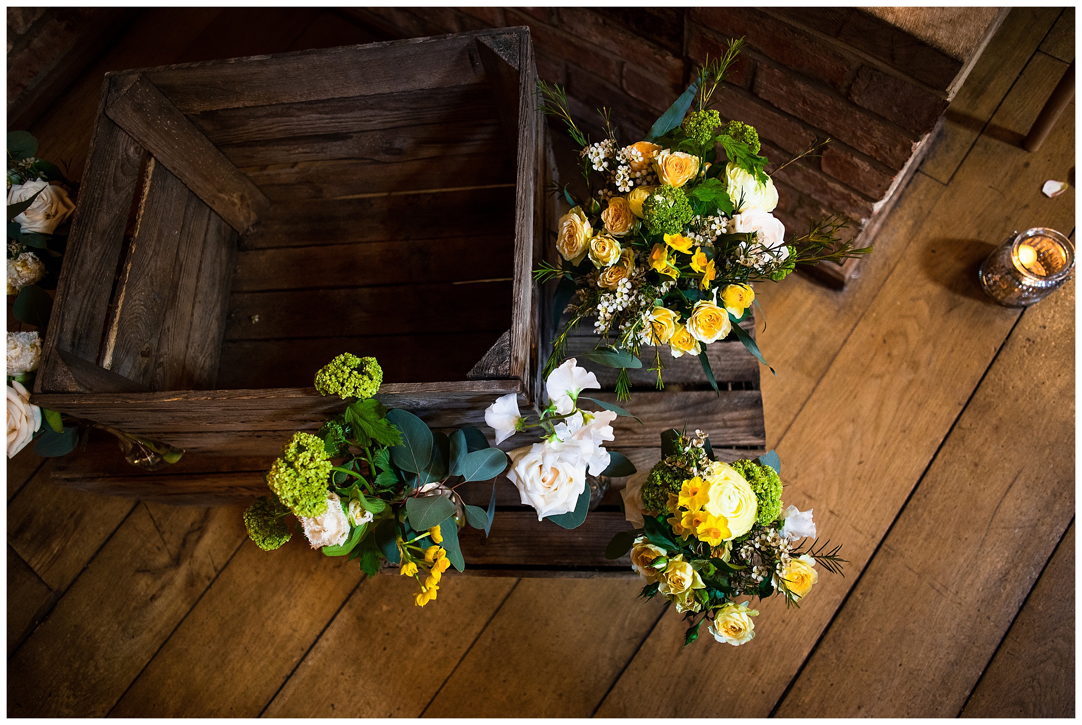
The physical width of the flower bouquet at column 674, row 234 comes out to 272 millimeters.
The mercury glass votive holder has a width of 80 millimeters.
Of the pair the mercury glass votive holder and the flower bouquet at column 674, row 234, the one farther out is the mercury glass votive holder.
